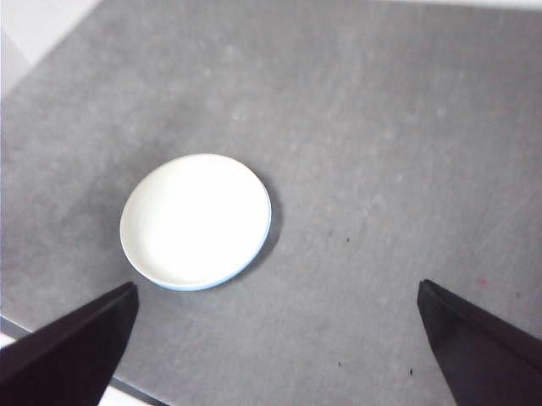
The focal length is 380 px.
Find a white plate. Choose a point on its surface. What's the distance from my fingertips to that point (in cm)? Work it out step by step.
Where the fingertips would meet: at (280, 293), depth ~ 12.3 cm
White plate: at (196, 217), depth ~ 53.9 cm
Ahead = object depth - fingertip depth = 53.9 - 12.3 = 41.6 cm
Right of the fingertips ~ -11.5 cm
Down from the fingertips ~ -0.7 cm
Straight-line distance = sqrt(ahead**2 + right**2 + down**2) = sqrt(41.6**2 + (-11.5)**2 + (-0.7)**2) = 43.2 cm
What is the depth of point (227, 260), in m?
0.495
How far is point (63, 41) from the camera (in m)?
0.861
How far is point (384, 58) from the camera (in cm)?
66.5
